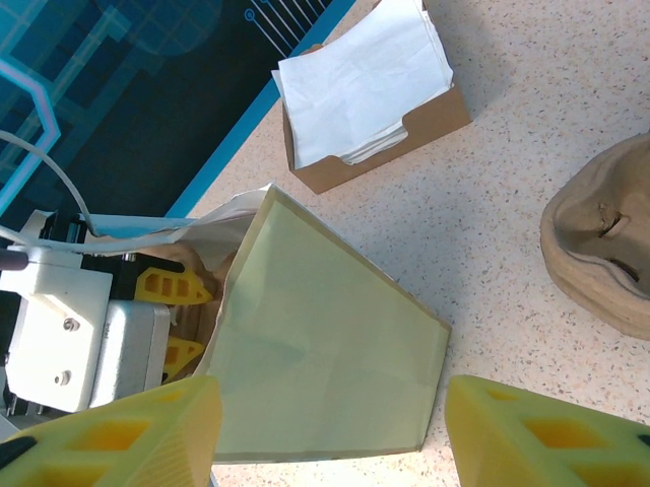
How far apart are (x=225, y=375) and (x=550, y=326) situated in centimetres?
27.8

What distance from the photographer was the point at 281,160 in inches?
23.23

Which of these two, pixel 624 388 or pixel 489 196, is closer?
pixel 624 388

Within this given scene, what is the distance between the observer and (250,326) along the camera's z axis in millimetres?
152

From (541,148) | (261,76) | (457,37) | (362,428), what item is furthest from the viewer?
(261,76)

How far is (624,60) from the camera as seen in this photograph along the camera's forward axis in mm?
369

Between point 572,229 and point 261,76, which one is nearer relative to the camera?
point 572,229

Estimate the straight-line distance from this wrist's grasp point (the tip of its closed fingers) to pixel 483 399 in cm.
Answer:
3.4

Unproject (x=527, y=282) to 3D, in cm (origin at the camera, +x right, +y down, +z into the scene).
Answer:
(17.3, 3.0, 34.0)

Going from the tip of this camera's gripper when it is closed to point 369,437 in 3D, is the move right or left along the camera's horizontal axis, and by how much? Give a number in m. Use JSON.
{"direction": "right", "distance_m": 0.025}

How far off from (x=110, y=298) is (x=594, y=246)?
291 mm

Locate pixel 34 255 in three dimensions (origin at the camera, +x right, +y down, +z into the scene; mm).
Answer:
(-96, 2, 130)

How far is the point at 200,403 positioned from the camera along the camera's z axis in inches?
3.17

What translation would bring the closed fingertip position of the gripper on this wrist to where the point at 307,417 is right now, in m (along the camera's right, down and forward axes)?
(-0.010, 0.046, 0.094)

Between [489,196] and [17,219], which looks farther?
[17,219]

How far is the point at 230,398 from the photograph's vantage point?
14.7 centimetres

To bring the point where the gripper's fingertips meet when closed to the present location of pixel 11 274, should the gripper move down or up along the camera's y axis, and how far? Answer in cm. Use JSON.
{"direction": "up", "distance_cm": 2.6}

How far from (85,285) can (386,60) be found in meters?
0.448

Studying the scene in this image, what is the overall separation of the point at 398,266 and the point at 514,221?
118mm

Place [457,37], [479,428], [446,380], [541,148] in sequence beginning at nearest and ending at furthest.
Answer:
[479,428]
[446,380]
[541,148]
[457,37]

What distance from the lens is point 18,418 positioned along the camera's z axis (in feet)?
0.603

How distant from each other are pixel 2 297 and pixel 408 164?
39.0 cm

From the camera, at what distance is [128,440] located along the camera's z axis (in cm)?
7.2

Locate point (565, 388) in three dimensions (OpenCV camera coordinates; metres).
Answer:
(0.180, 0.106, 0.296)

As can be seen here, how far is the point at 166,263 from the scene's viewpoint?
23.4 cm

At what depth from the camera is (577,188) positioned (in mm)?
255

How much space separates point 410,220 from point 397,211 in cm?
2.1
